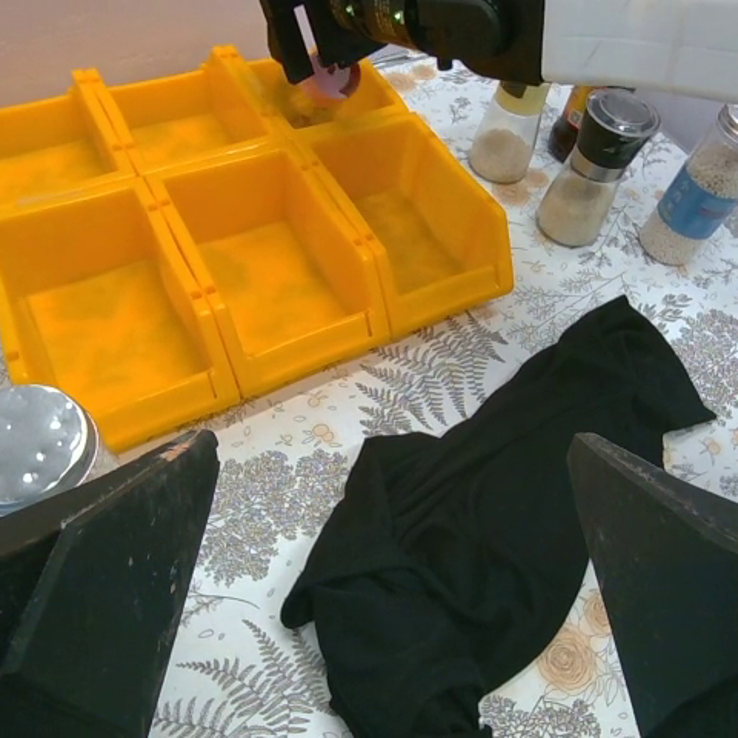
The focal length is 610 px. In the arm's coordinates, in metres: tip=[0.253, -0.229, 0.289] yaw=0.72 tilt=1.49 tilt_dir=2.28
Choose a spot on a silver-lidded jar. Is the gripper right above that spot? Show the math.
Silver-lidded jar: pixel (22, 446)
Where the gripper would land: (325, 640)
Offset right in the image ≈ -0.141 m
Offset up in the image ≈ 0.047 m
Image right, in the arm's axes = (cos(yaw), sin(yaw)) = (cos(0.72), sin(0.72)) = (0.752, 0.659)
Image up, in the arm's axes = (-sin(yaw), cos(yaw)) = (-0.659, 0.752)
Move = offset right * image right + offset up * image up = -0.141 * (0.752, 0.659) + 0.047 * (-0.659, 0.752) = (-0.137, -0.058) m
Goal = tip + move = (0.253, -0.229) + (-0.137, -0.058) = (0.116, -0.287) m
Length of the move = sqrt((-0.137)^2 + (-0.058)^2) = 0.149 m
Lined up (within 0.02 m)? 0.149 >= 0.02, so no
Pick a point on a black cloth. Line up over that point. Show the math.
Black cloth: pixel (438, 580)
Where the gripper would land: (325, 640)
Offset right in the image ≈ 0.066 m
Offset up in the image ≈ 0.037 m
Image right, in the arm's axes = (cos(yaw), sin(yaw)) = (cos(0.72), sin(0.72)) = (0.752, 0.659)
Image up, in the arm's axes = (-sin(yaw), cos(yaw)) = (-0.659, 0.752)
Move = offset right * image right + offset up * image up = 0.066 * (0.752, 0.659) + 0.037 * (-0.659, 0.752) = (0.025, 0.071) m
Goal = tip + move = (0.253, -0.229) + (0.025, 0.071) = (0.278, -0.158) m
Length of the move = sqrt(0.025^2 + 0.071^2) = 0.075 m
Lined up before moving (within 0.02 m)? 0.075 >= 0.02, so no
